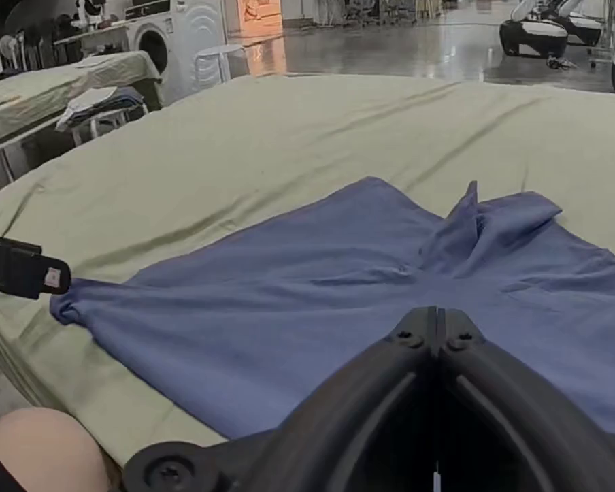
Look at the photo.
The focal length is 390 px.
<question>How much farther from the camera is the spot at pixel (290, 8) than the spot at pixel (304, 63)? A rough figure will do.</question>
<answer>2.8 metres</answer>
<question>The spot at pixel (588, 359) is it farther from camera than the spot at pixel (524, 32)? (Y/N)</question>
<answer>N</answer>
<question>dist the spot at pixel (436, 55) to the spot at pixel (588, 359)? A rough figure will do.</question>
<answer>4.3 metres</answer>
